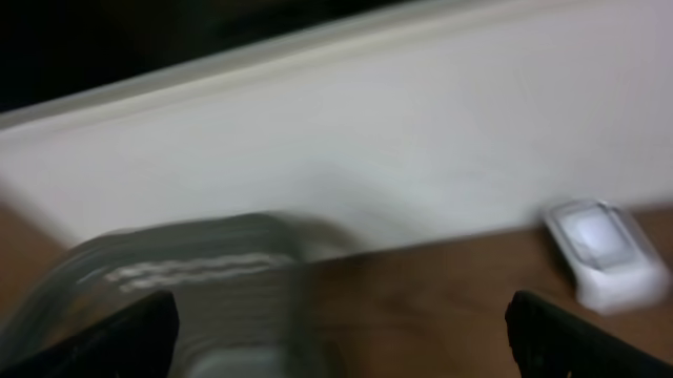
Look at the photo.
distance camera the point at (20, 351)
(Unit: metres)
0.308

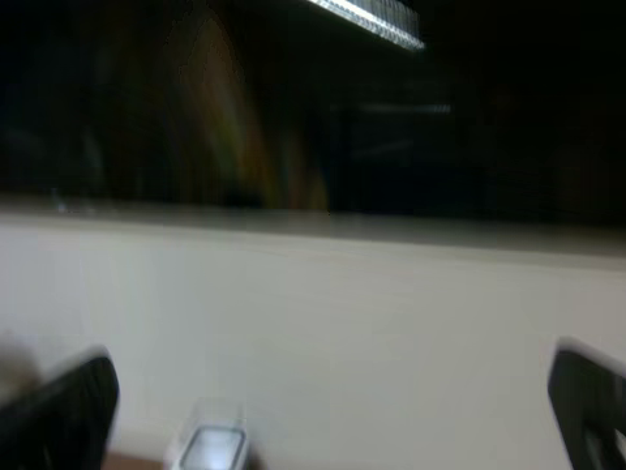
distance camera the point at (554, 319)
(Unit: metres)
0.577

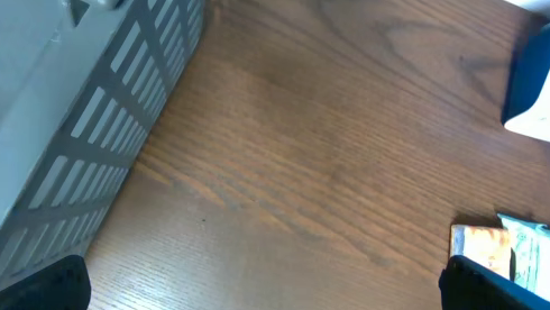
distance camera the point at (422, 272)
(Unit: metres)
0.394

